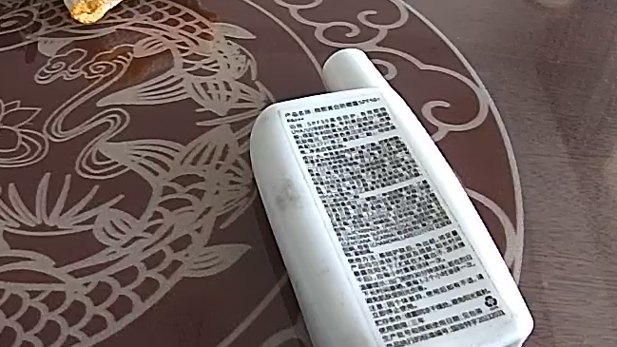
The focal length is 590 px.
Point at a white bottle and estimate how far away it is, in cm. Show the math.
Pixel: (381, 233)
Endpoints: (287, 273), (463, 189)
Span in pixels = sqrt((463 - 287)^2 + (273 - 189)^2) = 195 px
Real span ≈ 4.8 cm
Distance = focal length * real span / span in pixels = 590 * 4.8 / 195 = 14.5 cm
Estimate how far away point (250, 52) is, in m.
0.20
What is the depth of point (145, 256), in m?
0.15
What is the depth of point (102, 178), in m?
0.17
